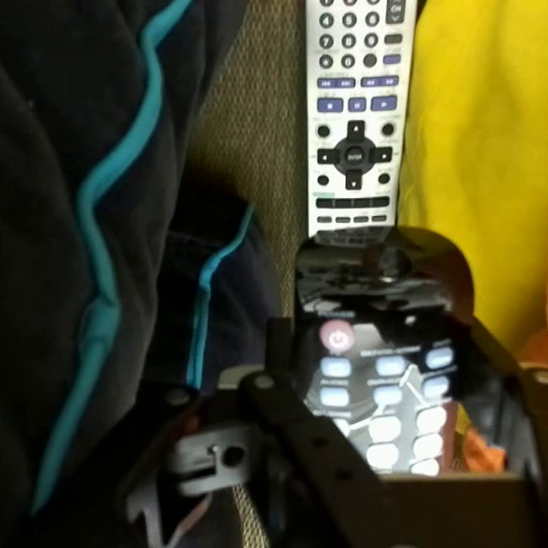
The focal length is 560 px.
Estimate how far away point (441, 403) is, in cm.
15.4
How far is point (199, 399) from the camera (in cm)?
11.9
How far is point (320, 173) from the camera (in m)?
0.296
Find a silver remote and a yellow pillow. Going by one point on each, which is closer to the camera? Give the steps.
Silver remote: at (357, 114), depth ≈ 27.7 cm
Yellow pillow: at (486, 152), depth ≈ 24.1 cm
Comparison: 24.1 < 27.7
Closer: yellow pillow
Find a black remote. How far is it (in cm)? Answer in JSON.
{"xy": [372, 323], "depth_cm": 14.4}
